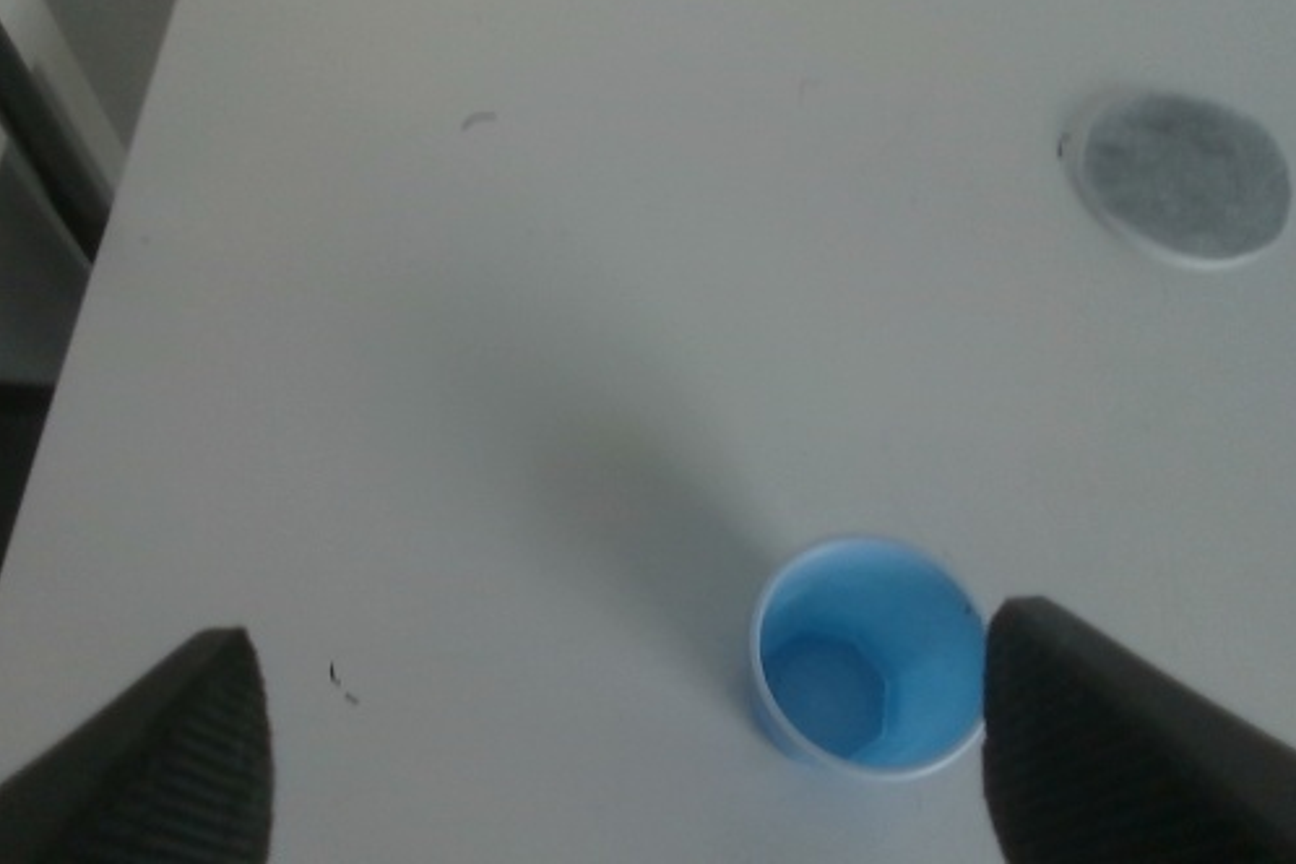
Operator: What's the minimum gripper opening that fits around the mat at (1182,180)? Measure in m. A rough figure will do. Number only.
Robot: 0.09
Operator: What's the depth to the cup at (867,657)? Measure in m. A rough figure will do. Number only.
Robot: 0.41
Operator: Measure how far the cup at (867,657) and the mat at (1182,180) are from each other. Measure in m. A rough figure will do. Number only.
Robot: 0.26
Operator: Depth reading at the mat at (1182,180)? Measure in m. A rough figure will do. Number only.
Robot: 0.50
